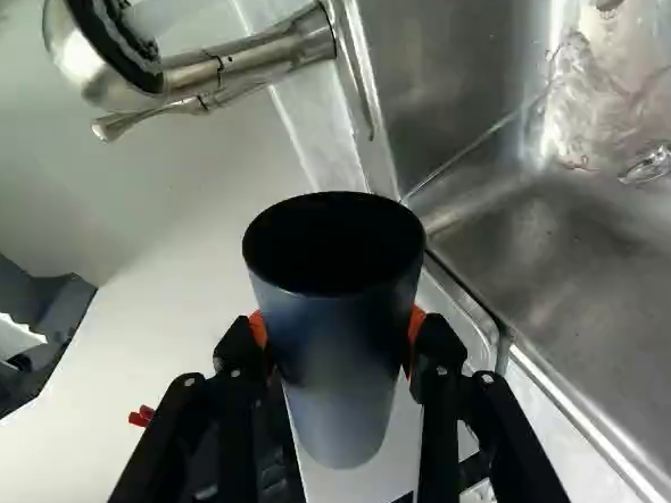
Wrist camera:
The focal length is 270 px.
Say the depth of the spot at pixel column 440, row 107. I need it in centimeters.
33.3 cm.
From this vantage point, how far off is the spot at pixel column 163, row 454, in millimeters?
90 mm.
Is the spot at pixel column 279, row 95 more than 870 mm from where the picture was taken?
No.
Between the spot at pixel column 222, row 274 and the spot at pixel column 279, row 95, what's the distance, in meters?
0.350 m.
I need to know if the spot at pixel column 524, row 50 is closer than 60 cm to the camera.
Yes.
